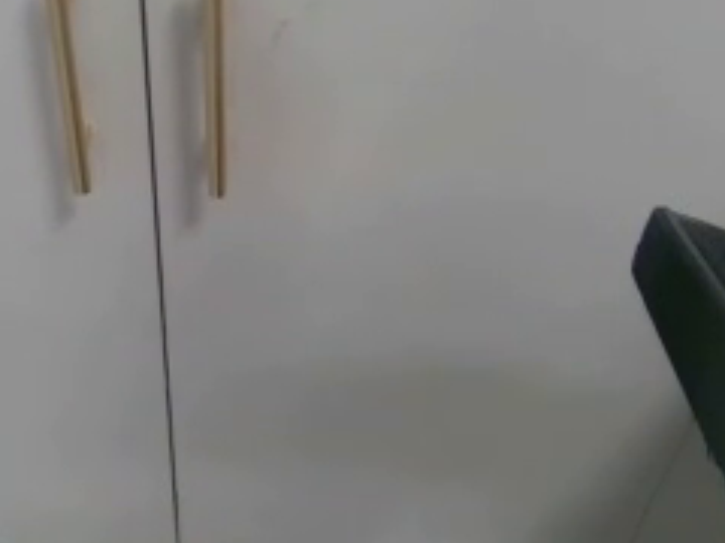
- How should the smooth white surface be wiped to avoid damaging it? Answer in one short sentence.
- Wipe it gently with a soft cloth so it doesn't get scratched.
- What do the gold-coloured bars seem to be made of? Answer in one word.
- Metal
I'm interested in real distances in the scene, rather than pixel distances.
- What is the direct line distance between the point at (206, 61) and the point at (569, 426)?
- ~416 mm
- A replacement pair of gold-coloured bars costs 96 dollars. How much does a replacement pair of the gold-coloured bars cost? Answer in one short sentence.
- A replacement pair costs 96 dollars.
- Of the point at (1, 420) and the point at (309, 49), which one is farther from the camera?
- the point at (1, 420)
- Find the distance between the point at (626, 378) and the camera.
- ~721 mm
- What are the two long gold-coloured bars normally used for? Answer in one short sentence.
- They are handles for pulling the doors open.
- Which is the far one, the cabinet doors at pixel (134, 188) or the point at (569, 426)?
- the point at (569, 426)
